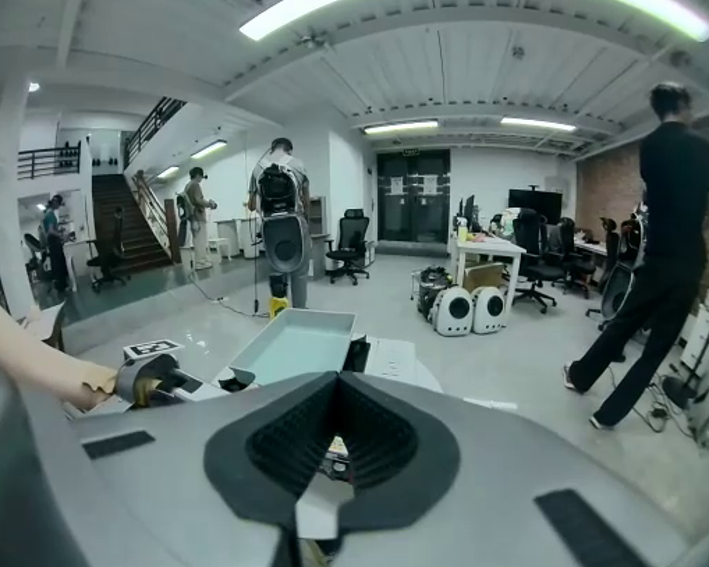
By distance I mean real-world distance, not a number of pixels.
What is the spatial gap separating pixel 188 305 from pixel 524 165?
6179 millimetres

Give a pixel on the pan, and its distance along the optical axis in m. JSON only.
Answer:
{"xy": [293, 342], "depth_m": 0.381}

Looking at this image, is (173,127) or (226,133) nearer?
(173,127)

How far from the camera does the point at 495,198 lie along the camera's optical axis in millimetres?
3740

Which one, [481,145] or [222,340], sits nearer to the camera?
[222,340]

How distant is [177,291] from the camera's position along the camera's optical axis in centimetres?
198.6

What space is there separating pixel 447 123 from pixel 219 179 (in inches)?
185.70

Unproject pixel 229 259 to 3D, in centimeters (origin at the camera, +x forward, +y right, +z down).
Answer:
(328.5, -217.6, -39.8)

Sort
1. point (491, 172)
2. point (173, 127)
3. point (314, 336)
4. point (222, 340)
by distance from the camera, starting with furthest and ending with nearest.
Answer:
point (491, 172)
point (173, 127)
point (222, 340)
point (314, 336)

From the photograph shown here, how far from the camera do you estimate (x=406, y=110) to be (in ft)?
9.060

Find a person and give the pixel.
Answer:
(663, 254)

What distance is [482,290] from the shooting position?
1724 mm

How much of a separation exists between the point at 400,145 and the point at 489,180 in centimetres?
200.4

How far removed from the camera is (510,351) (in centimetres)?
145.2

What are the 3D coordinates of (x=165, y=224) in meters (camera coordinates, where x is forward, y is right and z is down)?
(3.276, -3.874, -1.165)

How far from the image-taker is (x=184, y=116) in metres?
2.188

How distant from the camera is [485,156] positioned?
3.533 m

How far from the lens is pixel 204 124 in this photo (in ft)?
8.367

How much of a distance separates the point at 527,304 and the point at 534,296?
0.149 m
